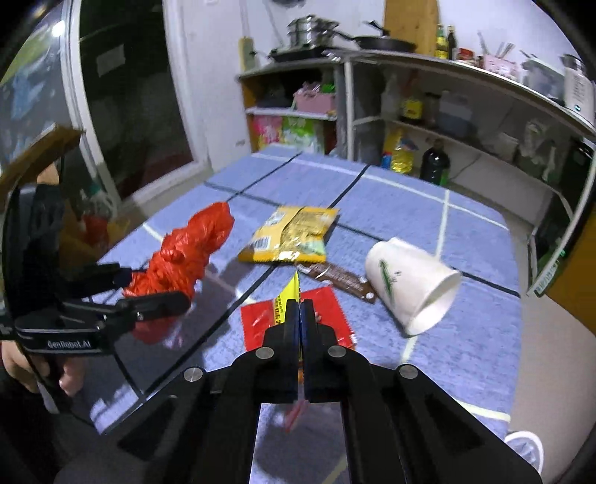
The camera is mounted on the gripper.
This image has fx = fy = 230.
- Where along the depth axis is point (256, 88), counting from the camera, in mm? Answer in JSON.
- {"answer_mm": 1131}
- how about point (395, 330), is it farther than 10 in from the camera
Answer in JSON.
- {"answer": false}
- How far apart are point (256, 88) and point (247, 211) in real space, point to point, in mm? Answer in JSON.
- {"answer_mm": 1231}
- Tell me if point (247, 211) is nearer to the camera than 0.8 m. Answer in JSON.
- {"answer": true}
